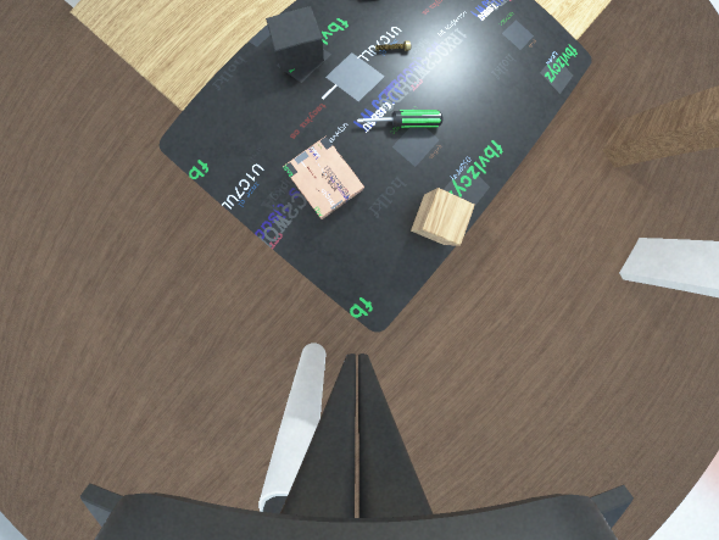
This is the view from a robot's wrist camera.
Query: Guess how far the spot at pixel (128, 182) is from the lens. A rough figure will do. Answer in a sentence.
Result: It's 1098 mm away.
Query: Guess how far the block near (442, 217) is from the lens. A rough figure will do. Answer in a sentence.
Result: It's 358 mm away.
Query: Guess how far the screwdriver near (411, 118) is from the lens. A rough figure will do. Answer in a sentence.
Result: It's 386 mm away.
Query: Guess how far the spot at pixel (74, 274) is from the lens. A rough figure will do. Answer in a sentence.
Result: It's 1111 mm away.
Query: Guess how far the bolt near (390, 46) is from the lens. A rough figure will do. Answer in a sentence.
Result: It's 384 mm away.
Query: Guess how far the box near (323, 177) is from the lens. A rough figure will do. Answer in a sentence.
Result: It's 379 mm away.
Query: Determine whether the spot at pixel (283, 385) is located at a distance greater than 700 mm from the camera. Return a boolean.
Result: True
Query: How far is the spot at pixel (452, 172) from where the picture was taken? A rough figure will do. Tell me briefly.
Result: Somewhere near 417 mm.
